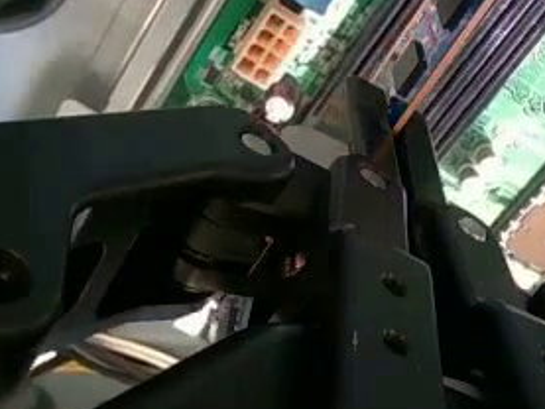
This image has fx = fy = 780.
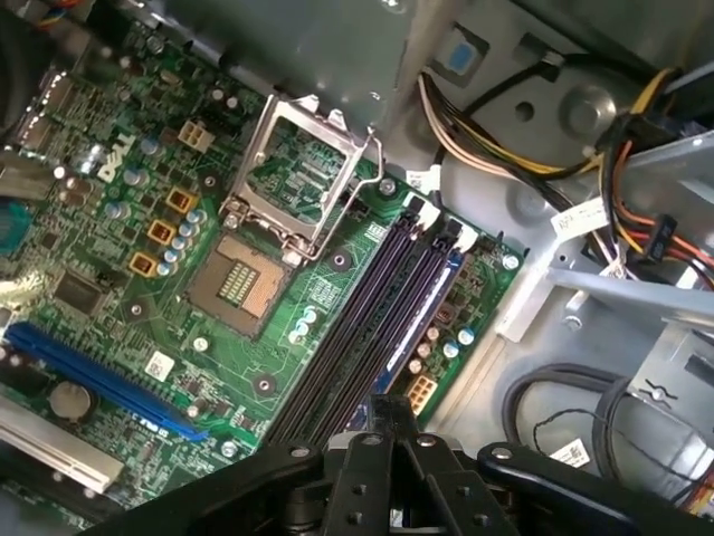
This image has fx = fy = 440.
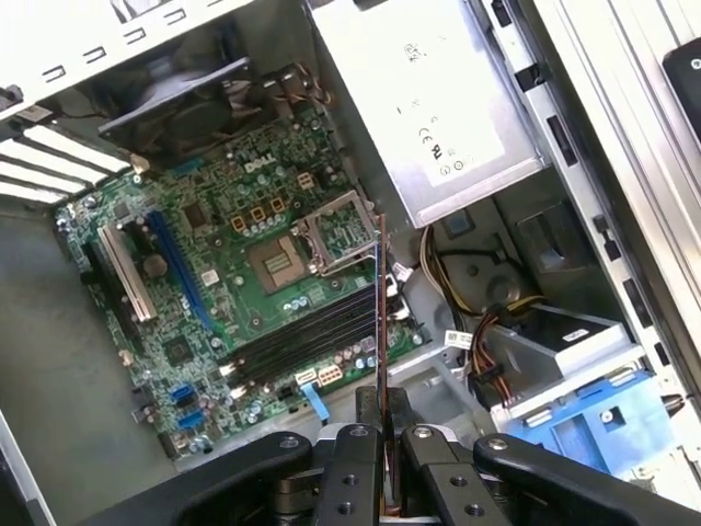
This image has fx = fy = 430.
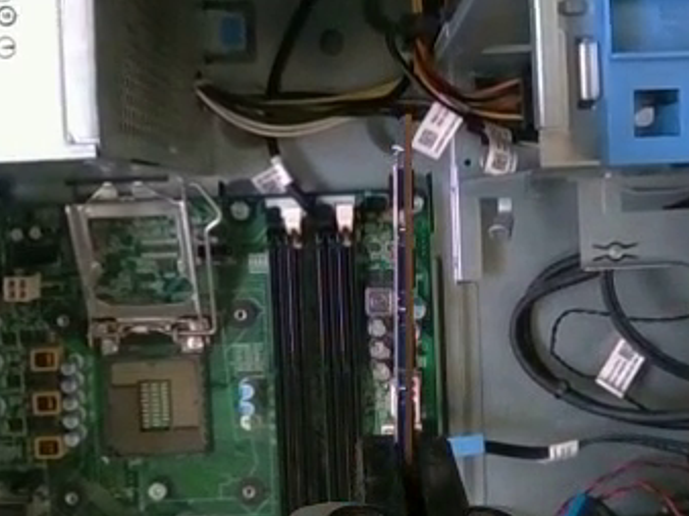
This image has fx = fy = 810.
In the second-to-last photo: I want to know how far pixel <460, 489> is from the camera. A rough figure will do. Depth: 3 inches.
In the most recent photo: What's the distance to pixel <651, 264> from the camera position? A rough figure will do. Estimated at 12 inches.
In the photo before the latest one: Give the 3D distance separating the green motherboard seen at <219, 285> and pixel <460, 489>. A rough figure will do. roughly 12 inches
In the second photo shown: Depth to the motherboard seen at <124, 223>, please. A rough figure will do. Roughly 9 inches from the viewpoint.
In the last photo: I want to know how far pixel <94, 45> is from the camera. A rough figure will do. The depth is 8 inches.
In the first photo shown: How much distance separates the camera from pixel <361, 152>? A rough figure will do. Roughly 5 inches.
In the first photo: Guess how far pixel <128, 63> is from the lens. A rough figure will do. The camera is 8 inches from pixel <128, 63>.
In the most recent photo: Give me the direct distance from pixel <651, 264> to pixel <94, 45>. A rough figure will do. Just about 8 inches.
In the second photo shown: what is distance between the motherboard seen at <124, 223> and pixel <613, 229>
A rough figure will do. 9 inches
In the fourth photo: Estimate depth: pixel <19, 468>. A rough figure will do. Its depth is about 14 inches.
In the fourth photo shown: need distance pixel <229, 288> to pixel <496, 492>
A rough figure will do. Approximately 6 inches.
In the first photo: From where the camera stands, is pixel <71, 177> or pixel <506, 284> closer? Pretty sure it's pixel <71, 177>.
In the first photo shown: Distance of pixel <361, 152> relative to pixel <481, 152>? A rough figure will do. Around 3 inches.
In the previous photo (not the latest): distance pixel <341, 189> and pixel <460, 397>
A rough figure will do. Roughly 8 inches in a straight line.
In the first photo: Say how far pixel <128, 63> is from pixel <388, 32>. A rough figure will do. Approximately 3 inches.
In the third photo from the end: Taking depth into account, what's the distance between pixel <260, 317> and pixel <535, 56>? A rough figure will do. I'd say 8 inches.
